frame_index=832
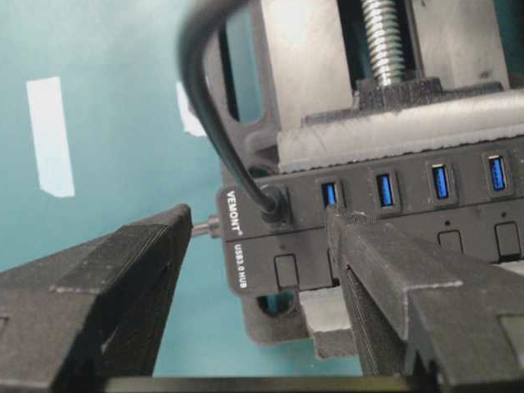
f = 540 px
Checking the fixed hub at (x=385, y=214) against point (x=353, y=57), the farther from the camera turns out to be point (x=353, y=57).
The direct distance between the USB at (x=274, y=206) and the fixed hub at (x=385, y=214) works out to 1.9 inches.
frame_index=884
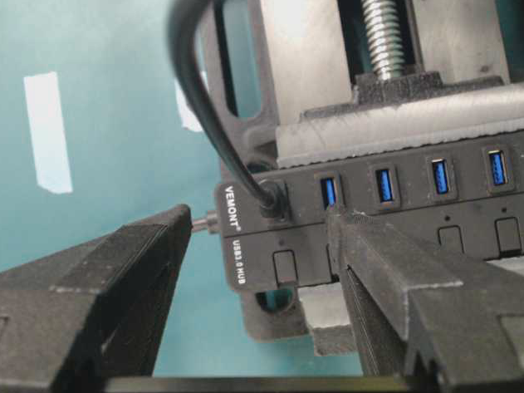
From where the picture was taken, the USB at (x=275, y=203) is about 7.3 inches away.
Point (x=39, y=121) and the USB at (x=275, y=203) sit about 6.1 inches from each other.
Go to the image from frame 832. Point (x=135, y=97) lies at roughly 10.8 inches from the camera.
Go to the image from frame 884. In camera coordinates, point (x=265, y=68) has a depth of 10.0 inches.
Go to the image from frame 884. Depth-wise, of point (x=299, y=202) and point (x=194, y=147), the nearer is point (x=299, y=202).
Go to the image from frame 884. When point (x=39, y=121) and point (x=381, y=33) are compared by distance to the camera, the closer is point (x=381, y=33).
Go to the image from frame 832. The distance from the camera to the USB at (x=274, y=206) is 7.2 inches.
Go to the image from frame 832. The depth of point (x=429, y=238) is 8.0 inches.
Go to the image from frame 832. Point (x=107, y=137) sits 10.8 inches from the camera.
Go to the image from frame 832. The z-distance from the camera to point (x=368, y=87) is 9.6 inches.
